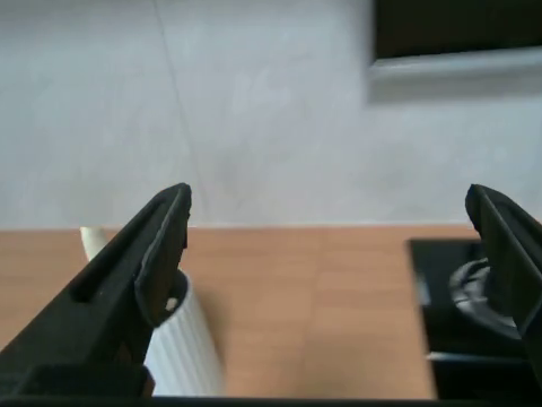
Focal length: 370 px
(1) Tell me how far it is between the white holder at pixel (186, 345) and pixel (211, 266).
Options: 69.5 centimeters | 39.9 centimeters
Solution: 39.9 centimeters
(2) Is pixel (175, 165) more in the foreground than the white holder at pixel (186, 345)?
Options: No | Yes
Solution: No
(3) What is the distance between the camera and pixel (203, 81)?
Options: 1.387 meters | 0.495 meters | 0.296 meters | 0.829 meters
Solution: 0.829 meters
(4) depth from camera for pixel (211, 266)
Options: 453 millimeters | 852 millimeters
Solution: 852 millimeters
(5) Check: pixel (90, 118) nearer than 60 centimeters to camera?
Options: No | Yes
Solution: No
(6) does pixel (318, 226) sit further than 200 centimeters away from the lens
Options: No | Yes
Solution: No
